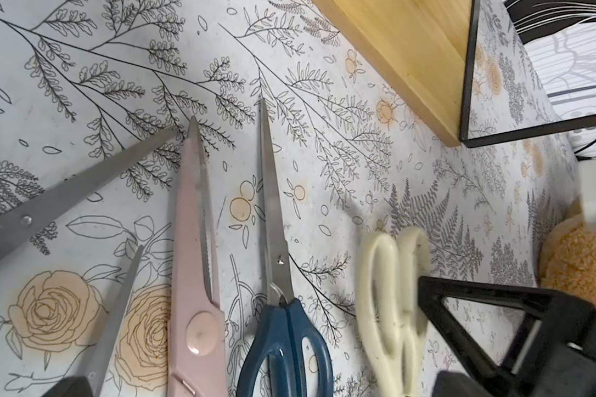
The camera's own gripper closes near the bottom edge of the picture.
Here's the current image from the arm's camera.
the pink scissors at <196, 364> ahead of fingertips along the approach axis = 4 centimetres
the long grey blade at <13, 227> vertical misalignment, end effector frame = 2 centimetres up
the long grey blade at <13, 227> left-right offset relative to the gripper = 8 centimetres to the left
left or right from the jaws to the blue-handled scissors at <284, 327> = right
